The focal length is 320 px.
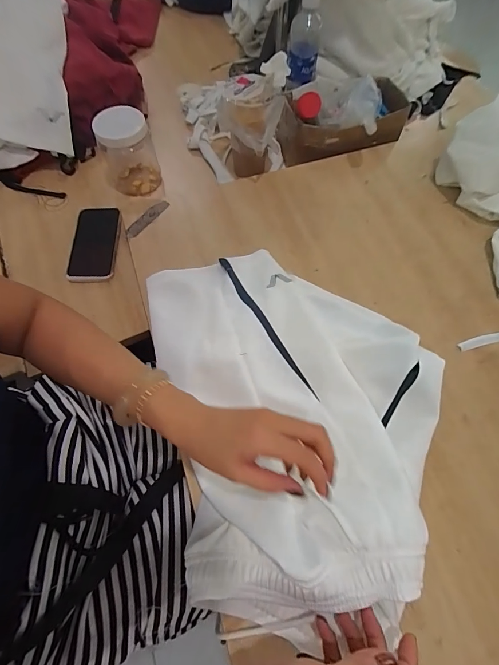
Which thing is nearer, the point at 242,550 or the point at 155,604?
the point at 242,550

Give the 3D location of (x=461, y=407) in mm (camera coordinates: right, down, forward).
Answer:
(285, 101, 434)

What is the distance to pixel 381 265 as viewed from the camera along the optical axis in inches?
21.58

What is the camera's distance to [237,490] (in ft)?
1.169

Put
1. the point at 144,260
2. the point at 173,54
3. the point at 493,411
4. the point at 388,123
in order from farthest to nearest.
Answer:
the point at 173,54 → the point at 388,123 → the point at 144,260 → the point at 493,411

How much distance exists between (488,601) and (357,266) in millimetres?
457

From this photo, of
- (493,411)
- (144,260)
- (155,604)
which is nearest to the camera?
(155,604)

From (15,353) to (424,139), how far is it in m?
0.838

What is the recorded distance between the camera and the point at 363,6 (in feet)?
2.159

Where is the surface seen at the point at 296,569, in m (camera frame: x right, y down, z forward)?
(0.042, 0.214, 0.291)

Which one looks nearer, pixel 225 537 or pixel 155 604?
pixel 225 537

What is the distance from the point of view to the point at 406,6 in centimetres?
69.9

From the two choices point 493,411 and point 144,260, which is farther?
point 144,260

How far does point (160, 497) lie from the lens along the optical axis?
45.3 centimetres

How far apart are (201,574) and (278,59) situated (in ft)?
2.380

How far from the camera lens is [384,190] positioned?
2.032 ft

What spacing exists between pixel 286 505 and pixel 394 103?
0.781m

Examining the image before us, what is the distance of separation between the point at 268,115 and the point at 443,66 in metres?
0.612

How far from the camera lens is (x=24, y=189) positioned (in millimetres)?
647

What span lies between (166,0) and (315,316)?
3.717ft

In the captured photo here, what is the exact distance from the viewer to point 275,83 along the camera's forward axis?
1.796 ft

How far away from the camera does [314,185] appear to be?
59.7cm

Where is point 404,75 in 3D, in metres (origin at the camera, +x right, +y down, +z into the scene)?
(0.345, -0.572, 0.719)
